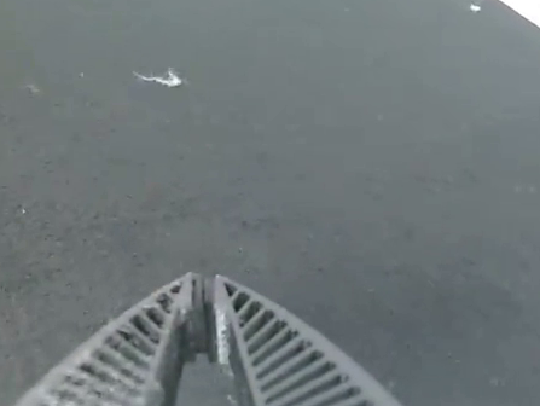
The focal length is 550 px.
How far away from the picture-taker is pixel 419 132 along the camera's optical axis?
0.284 meters

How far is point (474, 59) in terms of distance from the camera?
0.328 meters

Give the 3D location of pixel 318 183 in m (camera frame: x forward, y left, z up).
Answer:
(0.255, -0.022, 0.009)

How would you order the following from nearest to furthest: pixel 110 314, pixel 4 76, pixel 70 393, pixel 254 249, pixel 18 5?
pixel 70 393 < pixel 110 314 < pixel 254 249 < pixel 4 76 < pixel 18 5

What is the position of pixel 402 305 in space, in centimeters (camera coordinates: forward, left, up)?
(22.2, -5.3, -4.1)

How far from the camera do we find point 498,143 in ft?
0.942

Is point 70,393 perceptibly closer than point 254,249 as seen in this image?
Yes

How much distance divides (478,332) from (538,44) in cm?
21.2

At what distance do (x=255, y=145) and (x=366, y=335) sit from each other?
10.3 cm

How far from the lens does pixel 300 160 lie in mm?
262

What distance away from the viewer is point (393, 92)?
30.1 cm

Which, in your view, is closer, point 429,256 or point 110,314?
point 110,314

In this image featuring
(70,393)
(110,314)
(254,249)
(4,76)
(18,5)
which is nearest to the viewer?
(70,393)

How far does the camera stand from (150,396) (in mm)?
94

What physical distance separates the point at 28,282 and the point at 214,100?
5.00 inches

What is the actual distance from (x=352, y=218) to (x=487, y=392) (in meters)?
0.085

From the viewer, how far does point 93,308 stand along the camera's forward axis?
202 millimetres

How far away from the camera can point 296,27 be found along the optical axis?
1.068 feet

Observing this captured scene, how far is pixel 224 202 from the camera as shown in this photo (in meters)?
0.240

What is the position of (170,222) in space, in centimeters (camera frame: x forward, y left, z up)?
(23.0, 4.2, -0.8)

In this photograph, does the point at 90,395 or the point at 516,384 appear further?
the point at 516,384

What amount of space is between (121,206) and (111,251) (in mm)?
23

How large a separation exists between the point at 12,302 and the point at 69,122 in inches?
3.71
